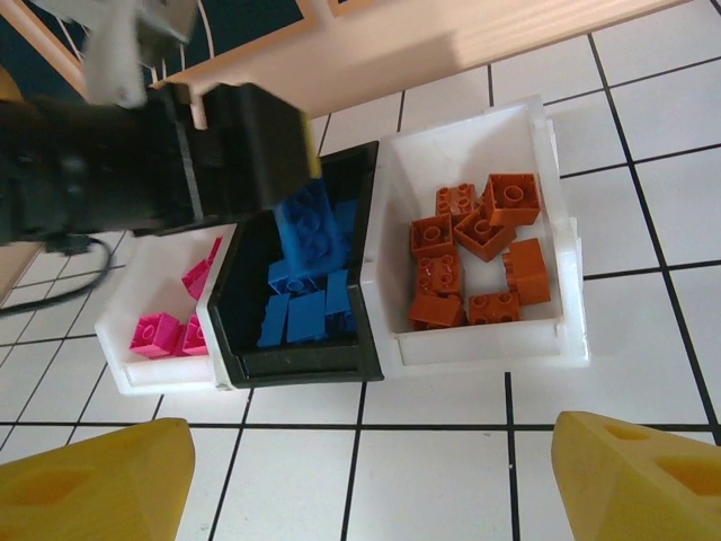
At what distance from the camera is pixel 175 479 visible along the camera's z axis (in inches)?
3.37

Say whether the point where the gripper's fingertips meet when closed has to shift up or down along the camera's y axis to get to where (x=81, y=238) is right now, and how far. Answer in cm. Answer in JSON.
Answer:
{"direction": "up", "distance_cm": 5.0}

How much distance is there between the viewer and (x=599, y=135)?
1.200ft

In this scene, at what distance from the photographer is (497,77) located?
0.469 m

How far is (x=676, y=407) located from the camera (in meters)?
0.235

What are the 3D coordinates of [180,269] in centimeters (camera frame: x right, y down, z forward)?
(-17.8, -0.5, 44.0)

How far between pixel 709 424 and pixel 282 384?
0.826 feet

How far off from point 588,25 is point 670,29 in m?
0.076

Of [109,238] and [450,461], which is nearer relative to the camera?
[450,461]

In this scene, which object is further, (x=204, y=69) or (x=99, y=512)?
(x=204, y=69)

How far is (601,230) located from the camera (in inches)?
12.37

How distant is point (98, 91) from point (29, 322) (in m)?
0.508

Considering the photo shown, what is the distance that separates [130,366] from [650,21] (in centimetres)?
56.7

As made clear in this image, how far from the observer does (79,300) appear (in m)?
0.558

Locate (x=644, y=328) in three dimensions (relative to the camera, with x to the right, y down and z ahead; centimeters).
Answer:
(17.0, 3.2, 26.4)

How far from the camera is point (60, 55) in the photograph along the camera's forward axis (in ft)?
1.853

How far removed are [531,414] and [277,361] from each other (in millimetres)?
169

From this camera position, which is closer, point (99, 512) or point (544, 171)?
point (99, 512)

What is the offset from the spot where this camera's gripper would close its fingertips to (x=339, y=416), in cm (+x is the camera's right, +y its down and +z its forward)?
(-1.7, 6.5, 22.1)

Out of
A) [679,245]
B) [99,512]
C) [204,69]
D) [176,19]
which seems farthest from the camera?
[204,69]

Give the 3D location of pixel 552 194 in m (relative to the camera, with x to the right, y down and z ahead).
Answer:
(0.109, -0.046, 0.252)

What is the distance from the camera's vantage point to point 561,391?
0.864 feet

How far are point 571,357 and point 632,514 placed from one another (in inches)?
7.32

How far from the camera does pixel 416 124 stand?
1.573ft

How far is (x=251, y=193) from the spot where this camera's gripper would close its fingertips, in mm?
152

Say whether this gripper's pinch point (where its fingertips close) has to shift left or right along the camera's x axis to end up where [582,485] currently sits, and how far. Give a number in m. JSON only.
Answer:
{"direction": "right", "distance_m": 0.039}

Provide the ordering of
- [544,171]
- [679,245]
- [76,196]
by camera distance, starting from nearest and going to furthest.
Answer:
[76,196], [544,171], [679,245]
